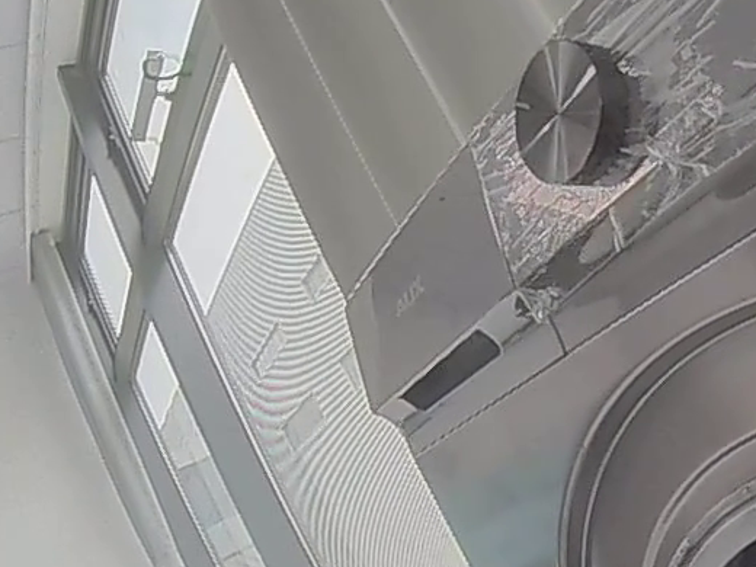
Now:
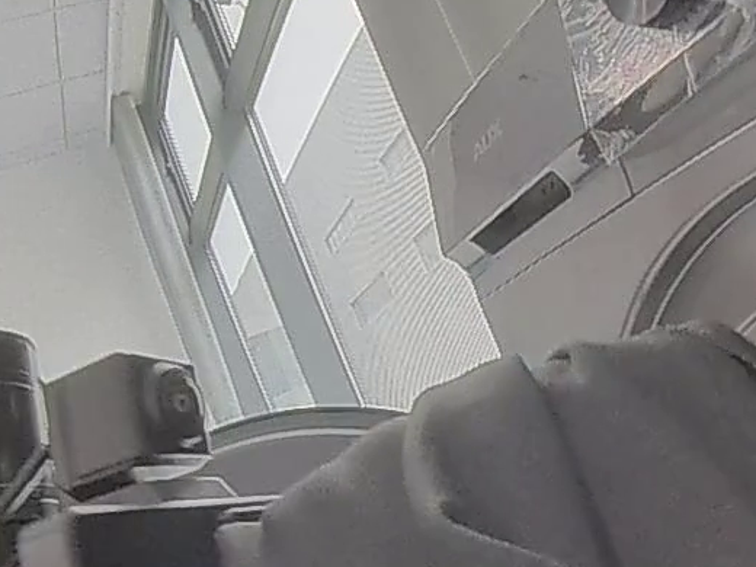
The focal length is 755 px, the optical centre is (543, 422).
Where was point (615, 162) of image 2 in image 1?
[545, 319]
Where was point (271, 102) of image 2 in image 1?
[189, 235]
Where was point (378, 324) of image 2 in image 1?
[309, 451]
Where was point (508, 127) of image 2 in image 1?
[430, 283]
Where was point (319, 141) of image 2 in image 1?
[239, 270]
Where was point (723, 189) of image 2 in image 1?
[659, 344]
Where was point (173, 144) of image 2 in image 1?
[94, 281]
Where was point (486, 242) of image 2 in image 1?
[415, 398]
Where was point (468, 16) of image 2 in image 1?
[381, 150]
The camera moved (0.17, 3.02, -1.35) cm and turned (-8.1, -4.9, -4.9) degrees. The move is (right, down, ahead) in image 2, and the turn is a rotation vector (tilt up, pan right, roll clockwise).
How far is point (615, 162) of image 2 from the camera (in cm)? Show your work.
Match in image 1: (545, 319)
Lens distortion: too large to triangulate
Depth ≈ 36.1 cm
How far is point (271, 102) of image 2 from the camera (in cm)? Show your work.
Match in image 1: (189, 235)
Lens distortion: too large to triangulate
Depth ≈ 242.2 cm
